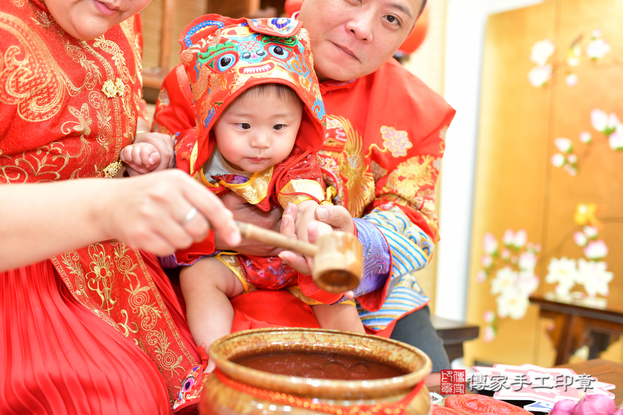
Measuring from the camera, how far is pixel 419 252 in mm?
1136

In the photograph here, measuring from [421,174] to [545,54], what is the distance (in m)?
2.27

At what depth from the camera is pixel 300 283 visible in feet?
3.06

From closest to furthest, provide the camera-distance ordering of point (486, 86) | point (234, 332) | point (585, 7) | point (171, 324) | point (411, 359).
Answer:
1. point (411, 359)
2. point (234, 332)
3. point (171, 324)
4. point (585, 7)
5. point (486, 86)

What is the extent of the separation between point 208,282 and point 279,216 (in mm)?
197

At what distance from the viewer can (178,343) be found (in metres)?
0.91

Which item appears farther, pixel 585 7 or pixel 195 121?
pixel 585 7

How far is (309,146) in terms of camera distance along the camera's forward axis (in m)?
1.06

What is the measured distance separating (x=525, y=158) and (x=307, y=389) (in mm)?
3075

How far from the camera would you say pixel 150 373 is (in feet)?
2.62

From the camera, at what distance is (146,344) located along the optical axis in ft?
2.89

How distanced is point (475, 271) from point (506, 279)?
0.25 metres

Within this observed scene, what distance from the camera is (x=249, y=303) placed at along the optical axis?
41.8 inches

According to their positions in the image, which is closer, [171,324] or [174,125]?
[171,324]

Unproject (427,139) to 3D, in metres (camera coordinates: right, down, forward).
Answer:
(0.28, -0.16, 1.29)

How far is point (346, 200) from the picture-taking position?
122cm

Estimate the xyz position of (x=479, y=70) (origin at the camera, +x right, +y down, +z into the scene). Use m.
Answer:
(1.10, -0.90, 3.51)

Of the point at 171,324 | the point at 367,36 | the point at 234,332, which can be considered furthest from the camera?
the point at 367,36

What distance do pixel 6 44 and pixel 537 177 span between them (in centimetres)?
297

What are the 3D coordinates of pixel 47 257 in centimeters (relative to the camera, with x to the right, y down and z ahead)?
(-28, 5, 56)

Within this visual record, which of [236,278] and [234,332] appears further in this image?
[236,278]

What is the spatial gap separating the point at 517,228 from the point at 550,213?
227mm

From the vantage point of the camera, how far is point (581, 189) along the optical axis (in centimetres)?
290
